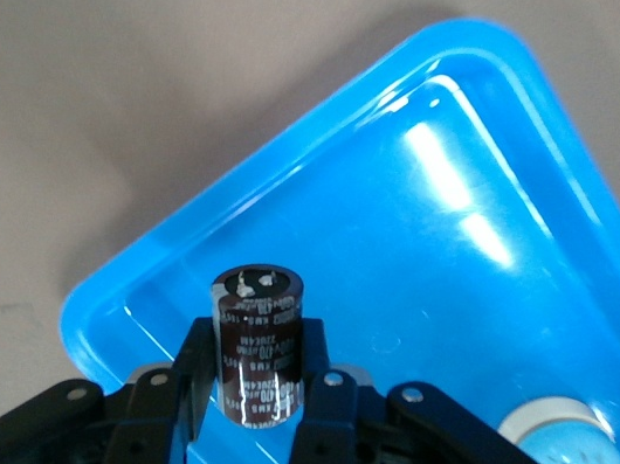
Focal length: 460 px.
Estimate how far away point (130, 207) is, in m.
0.243
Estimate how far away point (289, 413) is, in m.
0.150
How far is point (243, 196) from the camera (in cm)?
20.4
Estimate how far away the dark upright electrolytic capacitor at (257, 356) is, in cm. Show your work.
True size ≈ 5.3 cm
Opposite edges: (257, 265), (258, 428)
Size in the image = √((258 − 257)² + (428 − 265)²) = 163 px
Distance from the camera = focal length × true size ÷ size in the image = 460 × 5.3 ÷ 163 = 15.0 cm
